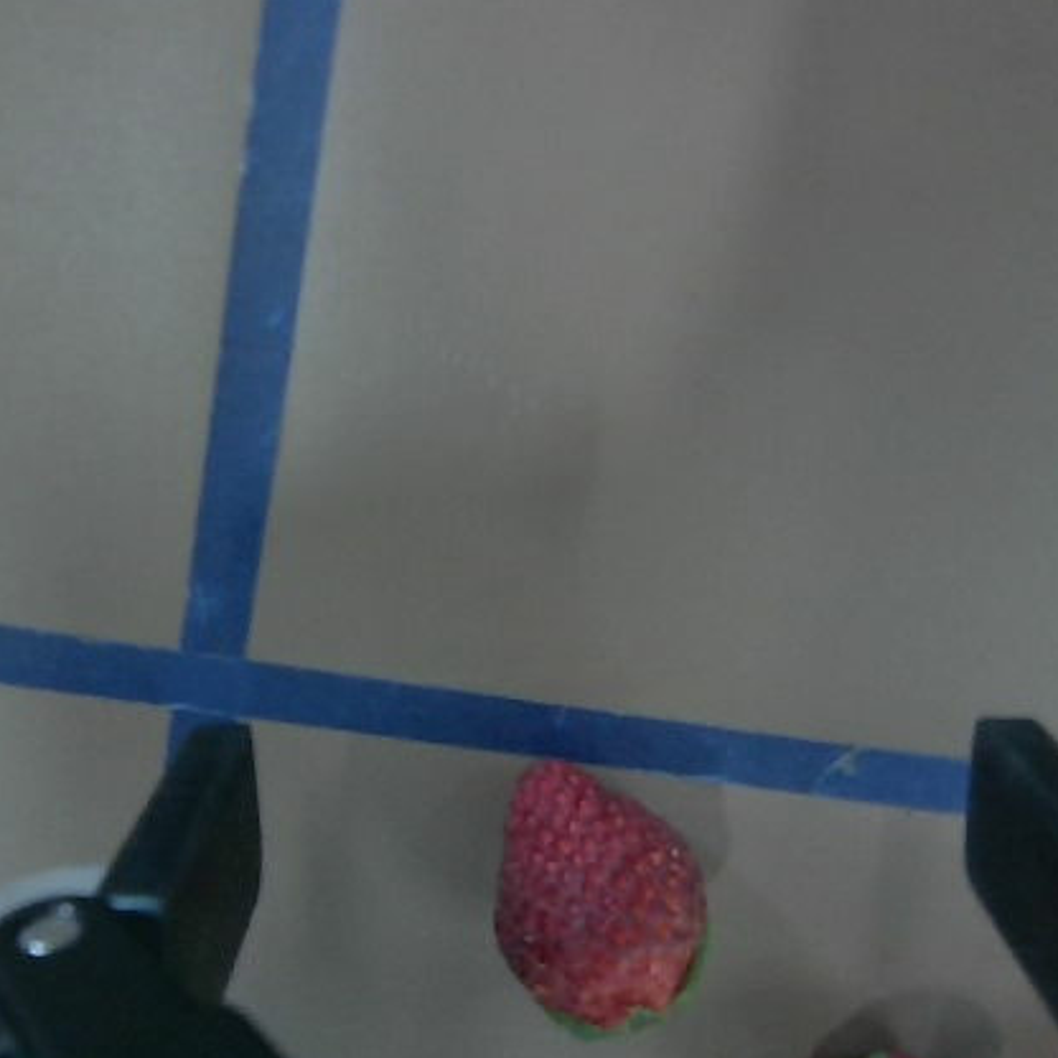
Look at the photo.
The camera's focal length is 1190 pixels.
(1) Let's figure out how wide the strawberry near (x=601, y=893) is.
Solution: 1.2 inches
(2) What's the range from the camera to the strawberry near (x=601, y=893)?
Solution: 6.6 inches
